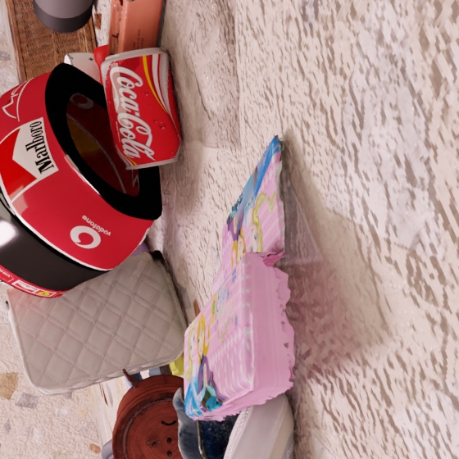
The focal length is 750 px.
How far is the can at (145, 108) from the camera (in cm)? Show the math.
Endpoints: (132, 50), (151, 167)
True size ≈ 11.1 cm
Size in the image = sqrt((151 - 132)^2 + (167 - 50)^2) = 119 px
Depth = focal length * true size / size in the image = 750 * 11.1 / 119 = 70.0 cm
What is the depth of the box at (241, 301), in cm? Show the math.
Endpoints: (271, 141), (270, 399)
True size ≈ 18.5 cm
Size in the image = sqrt((271 - 270)^2 + (399 - 141)^2) = 258 px
Depth = focal length * true size / size in the image = 750 * 18.5 / 258 = 53.8 cm
